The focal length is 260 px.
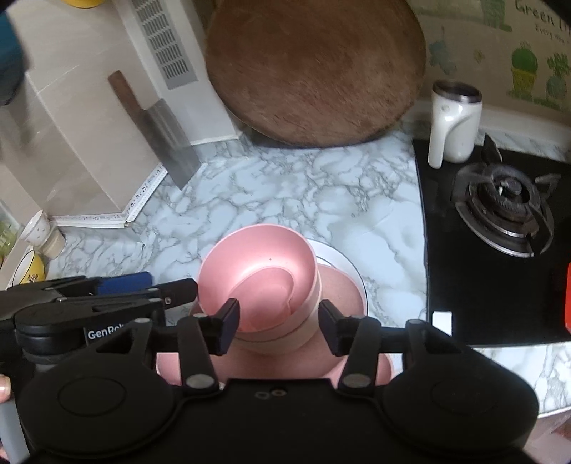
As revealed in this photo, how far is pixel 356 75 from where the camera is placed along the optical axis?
1.216 feet

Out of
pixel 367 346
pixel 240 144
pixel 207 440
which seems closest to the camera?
pixel 207 440

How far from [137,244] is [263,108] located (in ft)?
1.202

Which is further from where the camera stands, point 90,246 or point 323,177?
point 90,246

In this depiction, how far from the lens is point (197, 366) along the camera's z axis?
0.063 metres

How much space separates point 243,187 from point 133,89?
31.3cm

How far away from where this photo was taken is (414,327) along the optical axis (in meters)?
0.083

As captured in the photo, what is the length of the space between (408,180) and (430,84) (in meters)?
0.258

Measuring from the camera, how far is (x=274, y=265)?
27.1 cm

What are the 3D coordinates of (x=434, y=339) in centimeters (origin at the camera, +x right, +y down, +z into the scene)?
(5.3, 3.3, 7.6)

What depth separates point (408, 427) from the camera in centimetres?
3.9

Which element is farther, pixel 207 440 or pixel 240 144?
pixel 240 144

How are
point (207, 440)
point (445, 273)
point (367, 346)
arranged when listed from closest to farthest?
point (207, 440) → point (367, 346) → point (445, 273)

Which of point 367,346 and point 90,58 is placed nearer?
point 367,346

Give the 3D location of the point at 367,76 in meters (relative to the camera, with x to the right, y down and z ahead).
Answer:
(0.149, -0.281, 0.367)

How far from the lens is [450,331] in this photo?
0.790 feet

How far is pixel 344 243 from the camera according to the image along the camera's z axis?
365 millimetres

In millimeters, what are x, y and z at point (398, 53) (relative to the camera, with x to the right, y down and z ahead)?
(192, -305, 316)

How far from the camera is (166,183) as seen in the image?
20.85 inches

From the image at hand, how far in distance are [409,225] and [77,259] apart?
2.385 feet

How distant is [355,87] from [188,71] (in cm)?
31.9

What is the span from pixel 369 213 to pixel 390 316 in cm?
16.5

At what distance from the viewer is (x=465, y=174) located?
11.61 inches
